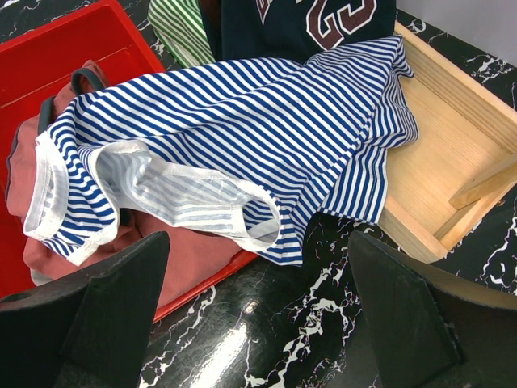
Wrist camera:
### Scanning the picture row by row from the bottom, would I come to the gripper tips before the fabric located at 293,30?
yes

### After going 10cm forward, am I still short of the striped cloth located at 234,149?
yes

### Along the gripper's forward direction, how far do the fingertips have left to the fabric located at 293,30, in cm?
roughly 33.5cm

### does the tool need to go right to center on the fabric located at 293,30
yes

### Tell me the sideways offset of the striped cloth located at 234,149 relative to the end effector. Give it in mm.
27mm to the left

